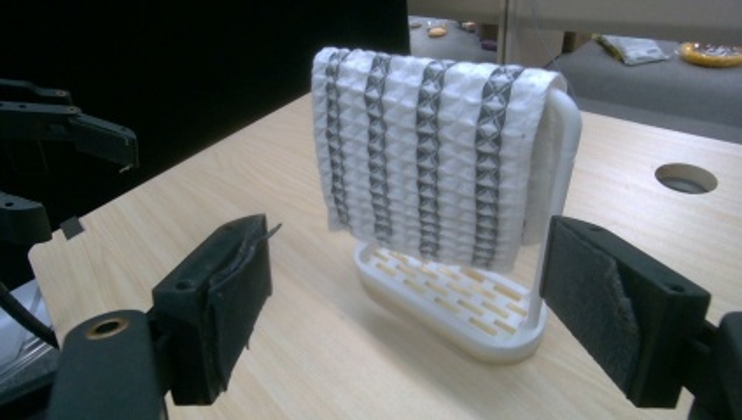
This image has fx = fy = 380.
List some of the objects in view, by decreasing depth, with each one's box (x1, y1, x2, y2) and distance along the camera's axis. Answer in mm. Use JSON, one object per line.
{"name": "yellow round object", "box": [679, 42, 742, 68], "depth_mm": 1638}
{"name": "white plastic towel rack", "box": [355, 89, 581, 362], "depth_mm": 284}
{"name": "striped white towel", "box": [312, 47, 565, 271], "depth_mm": 208}

